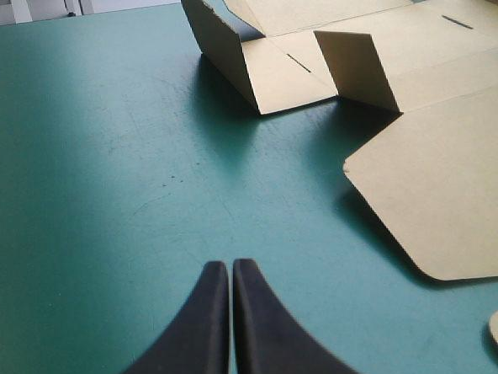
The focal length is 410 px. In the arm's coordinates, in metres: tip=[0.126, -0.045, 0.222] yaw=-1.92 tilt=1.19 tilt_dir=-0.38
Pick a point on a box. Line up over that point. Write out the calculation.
Box: pixel (431, 177)
Going straight down, the gripper lands: below the image
Gap right in the image ≈ 0.208 m
Gap up in the image ≈ 0.227 m
Image right, in the arm's axes = (cos(yaw), sin(yaw)) = (cos(-1.92), sin(-1.92)) = (-0.342, -0.940)
Image up, in the arm's axes = (-sin(yaw), cos(yaw)) = (0.940, -0.342)
Move = gap right * image right + gap up * image up = 0.208 * (-0.342, -0.940) + 0.227 * (0.940, -0.342) = (0.142, -0.273) m
Goal = tip + move = (0.126, -0.045) + (0.142, -0.273) = (0.268, -0.318) m
Distance to move = sqrt(0.142^2 + (-0.273)^2) = 0.308 m
Lined up to begin with (within 0.02 m)? 0.308 >= 0.02, so no
